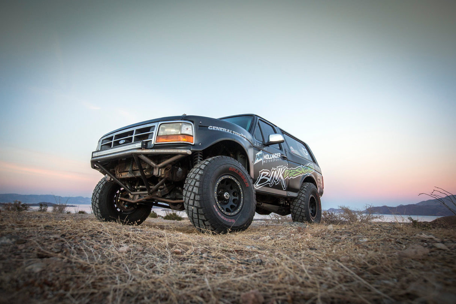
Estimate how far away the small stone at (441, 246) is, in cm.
179.9
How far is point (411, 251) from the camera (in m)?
1.589
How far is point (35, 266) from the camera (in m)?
1.284
